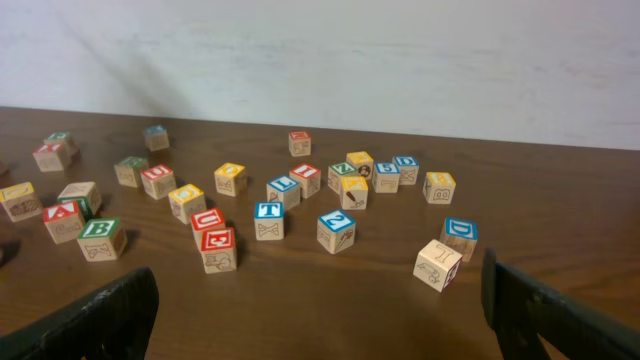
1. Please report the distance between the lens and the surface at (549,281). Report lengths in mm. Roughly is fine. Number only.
316
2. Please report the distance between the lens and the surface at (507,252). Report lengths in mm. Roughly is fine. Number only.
348
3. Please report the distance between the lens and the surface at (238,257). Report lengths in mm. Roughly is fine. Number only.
333
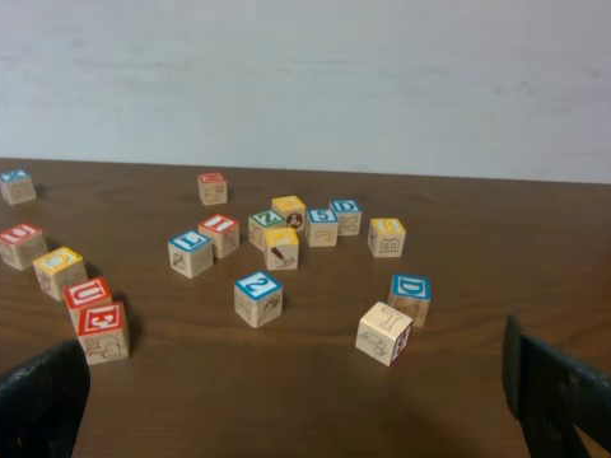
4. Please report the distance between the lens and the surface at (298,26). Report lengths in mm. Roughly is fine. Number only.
525
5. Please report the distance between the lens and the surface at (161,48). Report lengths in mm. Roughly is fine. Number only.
532
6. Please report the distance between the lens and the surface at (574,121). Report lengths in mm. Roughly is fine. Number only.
598
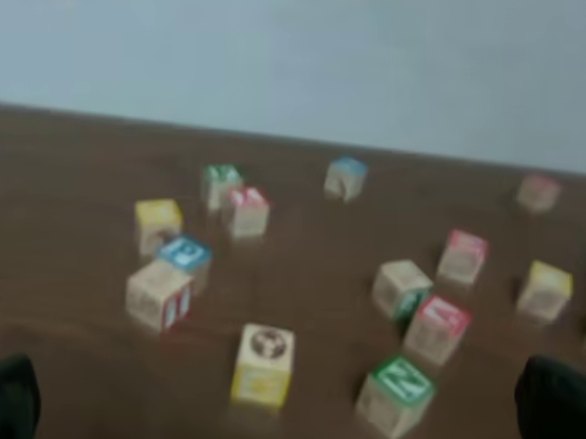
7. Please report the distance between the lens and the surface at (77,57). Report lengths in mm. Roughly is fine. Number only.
542
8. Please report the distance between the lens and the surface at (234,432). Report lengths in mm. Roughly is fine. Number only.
268
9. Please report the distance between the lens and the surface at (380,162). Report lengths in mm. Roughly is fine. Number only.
613
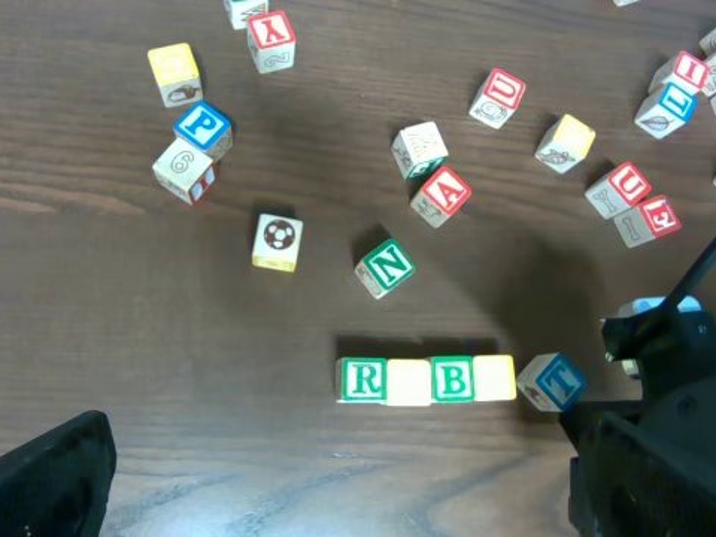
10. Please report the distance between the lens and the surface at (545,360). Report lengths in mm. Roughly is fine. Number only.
345
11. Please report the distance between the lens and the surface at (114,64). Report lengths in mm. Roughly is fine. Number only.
367
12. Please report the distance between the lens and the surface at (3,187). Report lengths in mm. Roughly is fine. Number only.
330
